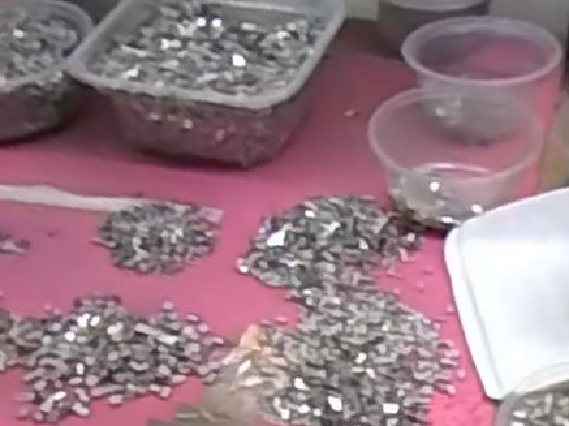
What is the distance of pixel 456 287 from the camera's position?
2.126 feet

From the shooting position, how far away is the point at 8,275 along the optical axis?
0.687m

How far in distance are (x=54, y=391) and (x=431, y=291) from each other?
236 mm

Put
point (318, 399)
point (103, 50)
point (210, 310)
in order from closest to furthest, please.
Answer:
1. point (318, 399)
2. point (210, 310)
3. point (103, 50)

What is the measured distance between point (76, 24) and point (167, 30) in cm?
7.3

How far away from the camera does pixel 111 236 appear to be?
706mm

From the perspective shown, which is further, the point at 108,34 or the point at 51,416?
the point at 108,34

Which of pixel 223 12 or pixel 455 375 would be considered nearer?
pixel 455 375

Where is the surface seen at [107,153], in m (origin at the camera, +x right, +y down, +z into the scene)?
(-0.130, -0.044, 0.779)

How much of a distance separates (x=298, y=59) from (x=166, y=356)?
26.5cm

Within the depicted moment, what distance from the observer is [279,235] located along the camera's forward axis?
2.251ft

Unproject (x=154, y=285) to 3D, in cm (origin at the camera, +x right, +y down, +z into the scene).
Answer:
(-8.3, 4.7, 67.0)

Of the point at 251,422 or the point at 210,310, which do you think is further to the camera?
the point at 210,310

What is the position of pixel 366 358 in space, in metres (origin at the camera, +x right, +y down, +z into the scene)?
(0.048, 0.085, 0.598)

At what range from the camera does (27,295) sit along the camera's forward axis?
0.669 m

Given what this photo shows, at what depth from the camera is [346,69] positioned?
2.722 feet

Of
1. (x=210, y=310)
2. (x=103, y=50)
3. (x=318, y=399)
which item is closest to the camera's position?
(x=318, y=399)

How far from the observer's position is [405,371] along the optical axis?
588 millimetres

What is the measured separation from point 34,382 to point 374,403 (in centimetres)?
19.9

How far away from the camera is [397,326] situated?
0.615m

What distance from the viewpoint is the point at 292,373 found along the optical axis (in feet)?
1.957

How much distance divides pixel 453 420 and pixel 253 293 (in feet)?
0.527

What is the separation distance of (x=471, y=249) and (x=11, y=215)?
0.320 metres
